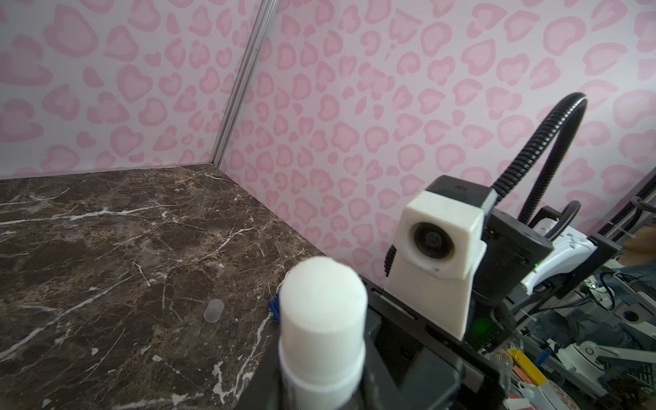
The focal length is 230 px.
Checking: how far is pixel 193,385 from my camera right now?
About 30.2 centimeters.
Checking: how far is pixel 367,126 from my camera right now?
About 67.1 centimeters.
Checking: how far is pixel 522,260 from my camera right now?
About 15.9 centimeters.
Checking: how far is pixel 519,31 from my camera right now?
About 52.4 centimeters.
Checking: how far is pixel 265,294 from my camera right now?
About 47.8 centimeters.
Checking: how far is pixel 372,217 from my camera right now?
About 71.7 centimeters.
